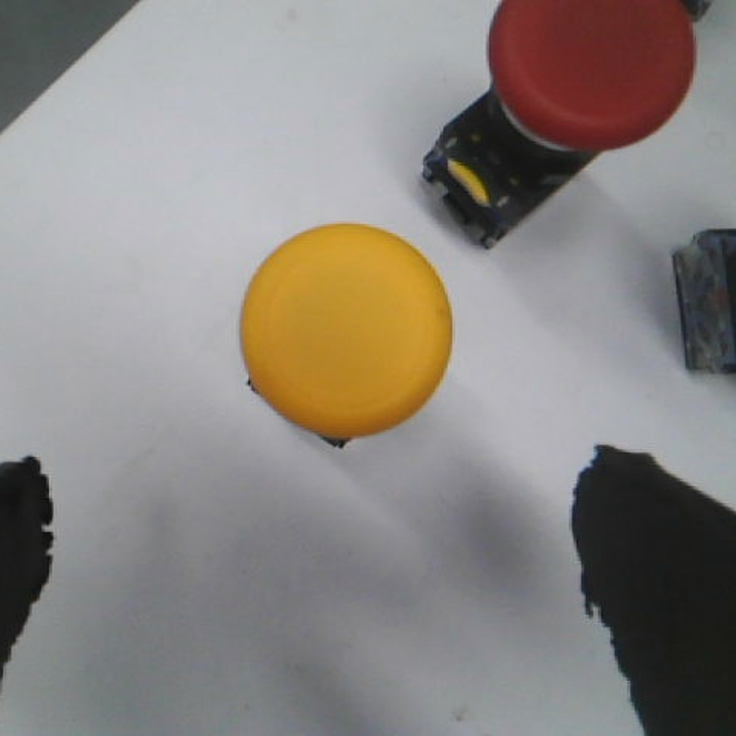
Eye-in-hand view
To guard the yellow button seen at (347, 307) against a sideways collision with the red button seen at (592, 72), on which side of the yellow button seen at (347, 307) should a bumper go, left or right?
=> Right.
With x increasing rightward in the image, would sorting the list [the red button seen at (592, 72), the yellow button seen at (347, 307)] by ascending x leave it unchanged?
=> No.
Suppose a haze effect is added that grows stronger toward the bottom of the picture; which of the yellow button seen at (347, 307) or the red button seen at (592, 72) looks hazier?
=> The yellow button.
